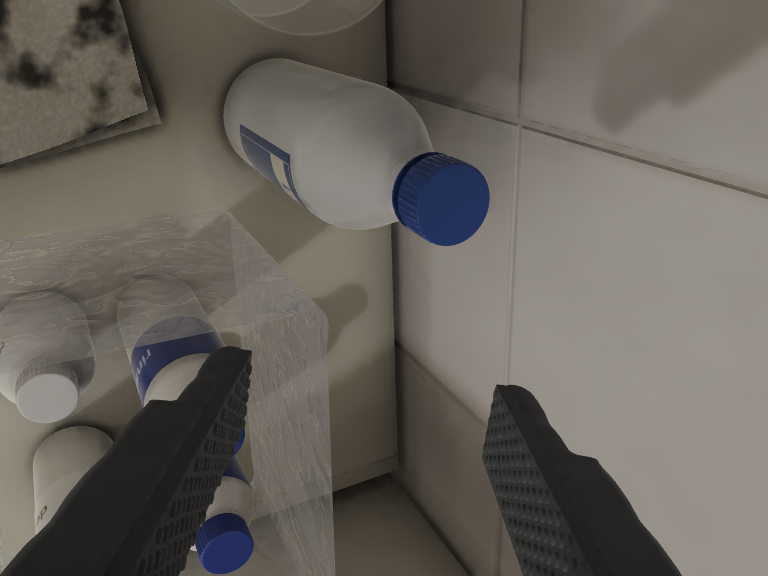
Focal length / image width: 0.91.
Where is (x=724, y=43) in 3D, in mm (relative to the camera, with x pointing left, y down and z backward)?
(-120, -86, -248)

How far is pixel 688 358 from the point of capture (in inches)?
11.56

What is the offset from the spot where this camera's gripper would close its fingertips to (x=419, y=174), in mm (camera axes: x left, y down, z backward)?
(-18, -78, -65)

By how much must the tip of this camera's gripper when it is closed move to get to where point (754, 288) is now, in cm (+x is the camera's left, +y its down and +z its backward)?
(-14.1, -3.4, -5.2)

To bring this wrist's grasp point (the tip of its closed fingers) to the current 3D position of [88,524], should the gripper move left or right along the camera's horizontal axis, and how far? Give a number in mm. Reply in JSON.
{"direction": "left", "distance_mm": 41}

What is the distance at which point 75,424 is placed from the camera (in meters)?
0.471

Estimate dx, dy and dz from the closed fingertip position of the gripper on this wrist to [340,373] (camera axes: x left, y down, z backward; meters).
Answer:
(0.030, 0.033, -0.348)

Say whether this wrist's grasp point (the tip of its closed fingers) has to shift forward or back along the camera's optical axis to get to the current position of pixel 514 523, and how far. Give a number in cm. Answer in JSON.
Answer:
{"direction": "back", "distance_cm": 4.2}

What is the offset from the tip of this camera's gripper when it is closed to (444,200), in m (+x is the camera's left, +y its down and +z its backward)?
(-0.028, -0.068, -0.065)

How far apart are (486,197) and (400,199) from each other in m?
0.034

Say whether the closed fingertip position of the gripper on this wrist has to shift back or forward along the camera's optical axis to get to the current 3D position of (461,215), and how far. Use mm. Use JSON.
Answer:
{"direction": "forward", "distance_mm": 71}

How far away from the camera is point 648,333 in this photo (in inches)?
12.27

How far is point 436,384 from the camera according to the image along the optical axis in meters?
0.522

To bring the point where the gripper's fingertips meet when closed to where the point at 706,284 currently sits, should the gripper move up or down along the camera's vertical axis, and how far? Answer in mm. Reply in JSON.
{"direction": "up", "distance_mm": 36}

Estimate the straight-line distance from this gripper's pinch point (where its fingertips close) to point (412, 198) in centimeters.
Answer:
9.4

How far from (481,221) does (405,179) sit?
35mm

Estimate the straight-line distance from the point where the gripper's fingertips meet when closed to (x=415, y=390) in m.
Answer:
0.358

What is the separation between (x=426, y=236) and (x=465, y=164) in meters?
0.031

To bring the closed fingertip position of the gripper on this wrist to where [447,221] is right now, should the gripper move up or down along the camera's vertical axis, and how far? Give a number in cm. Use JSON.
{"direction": "up", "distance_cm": 6.0}

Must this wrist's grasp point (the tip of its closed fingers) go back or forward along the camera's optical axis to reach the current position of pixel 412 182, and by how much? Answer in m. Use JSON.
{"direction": "forward", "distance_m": 0.065}
